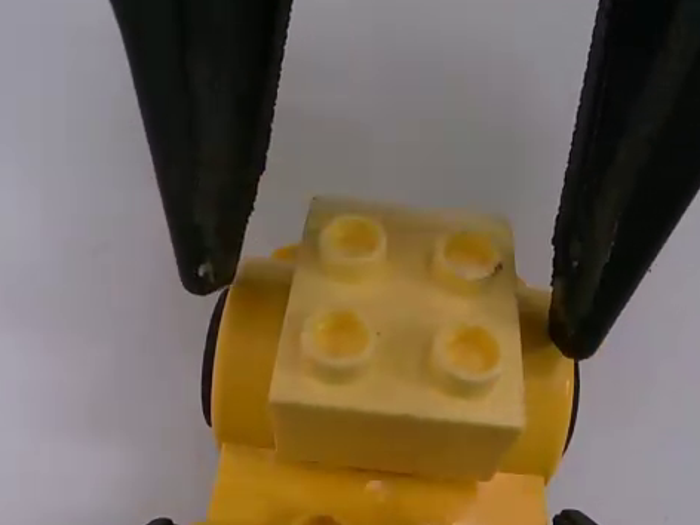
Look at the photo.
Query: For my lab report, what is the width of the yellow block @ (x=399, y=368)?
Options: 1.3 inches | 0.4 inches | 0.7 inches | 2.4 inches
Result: 1.3 inches
